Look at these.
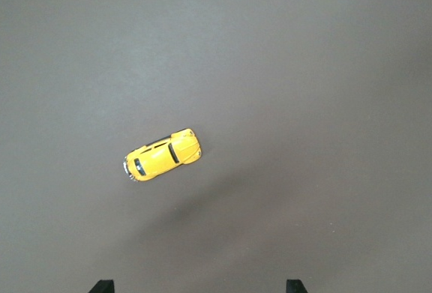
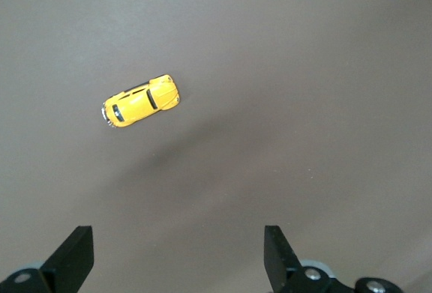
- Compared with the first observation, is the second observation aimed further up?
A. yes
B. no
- B
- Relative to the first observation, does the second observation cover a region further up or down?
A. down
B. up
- A
